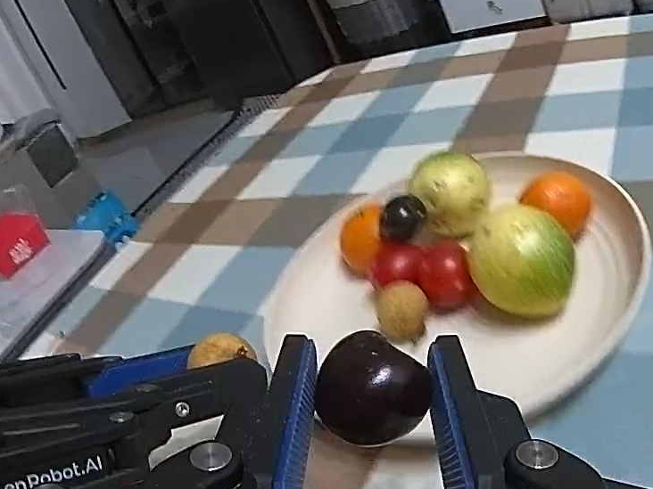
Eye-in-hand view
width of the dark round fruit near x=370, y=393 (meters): 0.026
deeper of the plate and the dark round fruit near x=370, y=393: plate
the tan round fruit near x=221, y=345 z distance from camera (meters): 0.208
